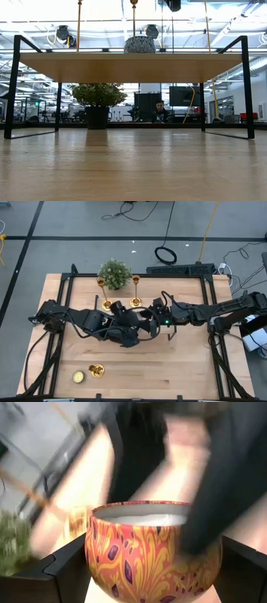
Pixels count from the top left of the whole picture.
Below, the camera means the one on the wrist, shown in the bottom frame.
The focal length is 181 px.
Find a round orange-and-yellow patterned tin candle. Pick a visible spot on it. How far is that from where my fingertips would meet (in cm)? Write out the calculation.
Where the fingertips would meet: pixel (145, 536), depth ≈ 11.0 cm
Round orange-and-yellow patterned tin candle: pixel (149, 553), depth ≈ 6.1 cm
Ahead = object depth - fingertip depth = 6.1 - 11.0 = -4.9 cm
Right of the fingertips ≈ -0.3 cm
Down from the fingertips ≈ -0.3 cm
Total distance = sqrt(ahead^2 + right^2 + down^2) = sqrt((-4.9)^2 + (-0.3)^2 + (-0.3)^2) = 4.9 cm
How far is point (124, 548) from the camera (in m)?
0.064
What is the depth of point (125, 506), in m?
0.101
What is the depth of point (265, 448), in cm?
4.9
